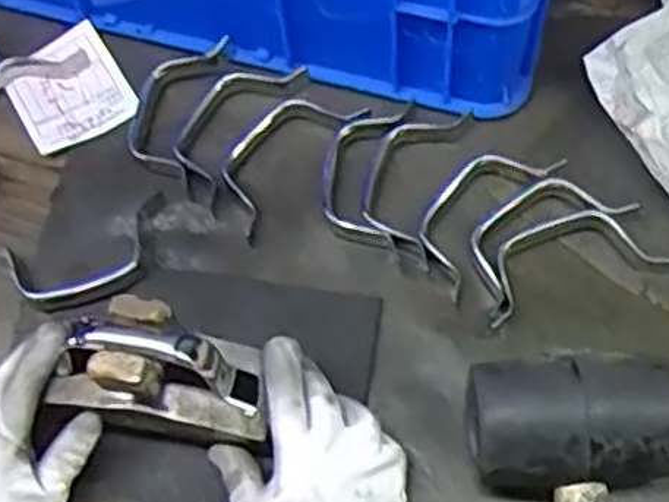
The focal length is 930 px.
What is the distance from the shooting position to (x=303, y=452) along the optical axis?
1.660 ft

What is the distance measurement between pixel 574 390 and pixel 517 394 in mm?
31

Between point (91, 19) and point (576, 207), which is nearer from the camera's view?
point (576, 207)

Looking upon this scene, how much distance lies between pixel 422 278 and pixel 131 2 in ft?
1.11

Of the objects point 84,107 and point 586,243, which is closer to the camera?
point 586,243

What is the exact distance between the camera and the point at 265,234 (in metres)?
0.62

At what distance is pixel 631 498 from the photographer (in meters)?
0.53

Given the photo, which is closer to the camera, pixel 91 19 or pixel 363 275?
pixel 363 275

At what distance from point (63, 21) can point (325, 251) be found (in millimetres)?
278

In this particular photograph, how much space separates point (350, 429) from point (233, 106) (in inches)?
10.41

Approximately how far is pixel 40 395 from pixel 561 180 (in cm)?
35.0

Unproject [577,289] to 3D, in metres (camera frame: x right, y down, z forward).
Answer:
(0.154, 0.024, 0.587)

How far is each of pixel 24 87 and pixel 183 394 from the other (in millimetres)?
293

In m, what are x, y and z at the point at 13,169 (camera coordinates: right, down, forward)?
(-0.224, -0.057, 0.656)

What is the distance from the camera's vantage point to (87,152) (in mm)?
655

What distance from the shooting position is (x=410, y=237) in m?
0.60

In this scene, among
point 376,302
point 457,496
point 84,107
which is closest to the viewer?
point 457,496

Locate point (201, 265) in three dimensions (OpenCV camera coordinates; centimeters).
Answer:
(-8.7, 1.0, 61.5)

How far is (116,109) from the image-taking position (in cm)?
67.1

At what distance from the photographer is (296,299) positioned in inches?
23.79

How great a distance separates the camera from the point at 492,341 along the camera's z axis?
0.58 m

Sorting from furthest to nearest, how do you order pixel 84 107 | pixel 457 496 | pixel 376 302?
pixel 84 107 > pixel 376 302 > pixel 457 496

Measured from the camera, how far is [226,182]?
63.6 cm
